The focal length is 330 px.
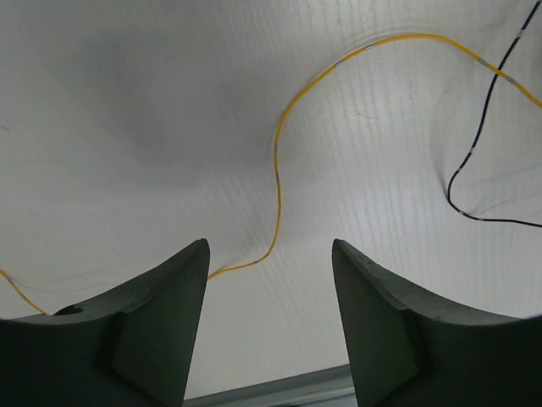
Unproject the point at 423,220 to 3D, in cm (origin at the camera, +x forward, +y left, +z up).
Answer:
(19.4, -9.8, -0.5)

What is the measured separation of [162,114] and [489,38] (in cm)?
14.8

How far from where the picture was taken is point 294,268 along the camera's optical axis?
8.56 inches

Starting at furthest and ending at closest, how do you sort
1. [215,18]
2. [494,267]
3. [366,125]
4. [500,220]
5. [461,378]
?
[494,267]
[500,220]
[366,125]
[215,18]
[461,378]

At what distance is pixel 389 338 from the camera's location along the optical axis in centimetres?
7.4

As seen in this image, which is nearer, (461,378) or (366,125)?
(461,378)

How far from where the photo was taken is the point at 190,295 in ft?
0.382

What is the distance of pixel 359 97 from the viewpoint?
151 millimetres

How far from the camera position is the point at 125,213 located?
189 mm

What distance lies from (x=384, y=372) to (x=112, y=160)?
0.502 feet

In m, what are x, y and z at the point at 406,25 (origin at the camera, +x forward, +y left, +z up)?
(0.134, -0.061, 0.077)

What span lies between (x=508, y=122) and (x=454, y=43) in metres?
0.053

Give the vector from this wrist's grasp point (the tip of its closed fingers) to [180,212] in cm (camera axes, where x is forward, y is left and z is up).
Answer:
(4.0, 4.3, 1.7)

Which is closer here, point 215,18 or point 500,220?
point 215,18

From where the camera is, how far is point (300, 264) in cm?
21.5

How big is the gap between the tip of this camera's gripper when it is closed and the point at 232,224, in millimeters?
49

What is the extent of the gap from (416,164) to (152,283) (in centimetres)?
14.4

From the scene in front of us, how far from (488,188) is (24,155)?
9.71 inches

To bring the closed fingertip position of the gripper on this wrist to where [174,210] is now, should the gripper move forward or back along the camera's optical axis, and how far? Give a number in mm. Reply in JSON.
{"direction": "forward", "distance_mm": 39}

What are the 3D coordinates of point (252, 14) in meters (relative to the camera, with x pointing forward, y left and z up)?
(0.132, 0.003, 0.079)

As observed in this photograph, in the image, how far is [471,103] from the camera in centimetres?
15.2

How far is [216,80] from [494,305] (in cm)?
25.6

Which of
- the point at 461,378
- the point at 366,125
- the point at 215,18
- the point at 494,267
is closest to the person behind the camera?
the point at 461,378

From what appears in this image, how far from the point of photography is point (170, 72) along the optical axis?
0.475 ft

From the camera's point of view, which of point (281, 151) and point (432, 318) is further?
point (281, 151)

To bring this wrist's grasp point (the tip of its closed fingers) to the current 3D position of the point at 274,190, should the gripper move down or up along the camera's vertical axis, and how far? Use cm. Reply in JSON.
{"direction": "up", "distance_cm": 2.9}

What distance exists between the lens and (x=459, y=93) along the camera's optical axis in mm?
150
